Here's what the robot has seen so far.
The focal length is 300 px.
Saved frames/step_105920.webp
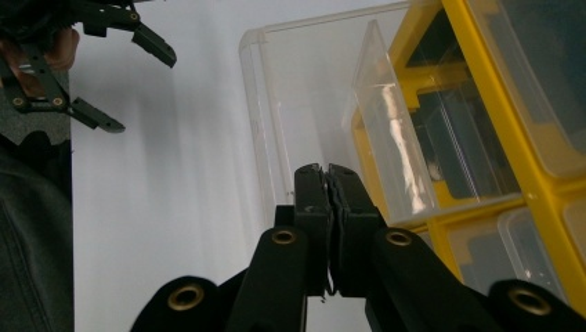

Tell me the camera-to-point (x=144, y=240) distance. 12.7 inches
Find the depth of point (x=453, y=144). 9.0 inches
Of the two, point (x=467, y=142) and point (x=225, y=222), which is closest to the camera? Point (x=467, y=142)
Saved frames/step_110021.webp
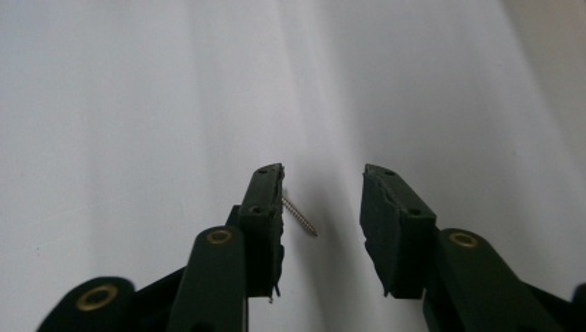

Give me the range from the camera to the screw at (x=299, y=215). 5.0 inches
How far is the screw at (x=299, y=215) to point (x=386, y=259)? 2.2 inches
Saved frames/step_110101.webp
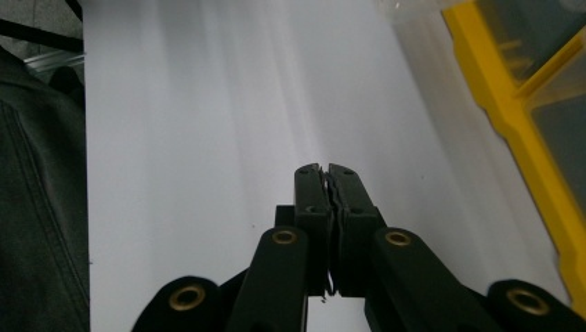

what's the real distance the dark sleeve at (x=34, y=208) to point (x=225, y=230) 7.0 inches
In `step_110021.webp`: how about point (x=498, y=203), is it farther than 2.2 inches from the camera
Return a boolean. True
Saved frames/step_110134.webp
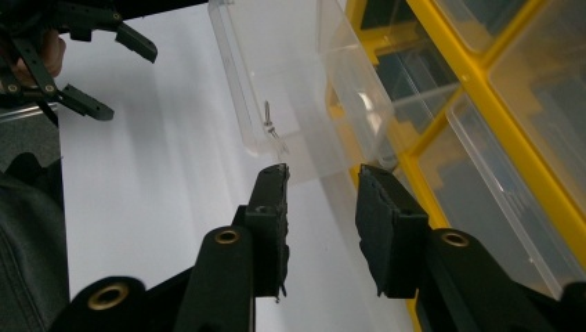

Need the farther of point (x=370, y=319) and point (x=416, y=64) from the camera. Point (x=370, y=319)
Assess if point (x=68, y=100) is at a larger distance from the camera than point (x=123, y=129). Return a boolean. False
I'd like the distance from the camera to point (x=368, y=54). 10.5 inches
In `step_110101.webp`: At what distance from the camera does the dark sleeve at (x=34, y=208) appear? 10.1 inches
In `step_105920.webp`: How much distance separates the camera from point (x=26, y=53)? 8.8 inches
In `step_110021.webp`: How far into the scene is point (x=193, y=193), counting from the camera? 5.2 inches
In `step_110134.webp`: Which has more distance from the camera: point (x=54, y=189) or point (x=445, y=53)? Point (x=54, y=189)
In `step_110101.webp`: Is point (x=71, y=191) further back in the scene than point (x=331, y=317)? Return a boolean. True
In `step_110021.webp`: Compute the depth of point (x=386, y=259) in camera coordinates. 3.0 inches
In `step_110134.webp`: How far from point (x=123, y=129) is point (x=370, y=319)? 14.2 inches
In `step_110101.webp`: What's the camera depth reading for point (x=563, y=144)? 6.8 inches
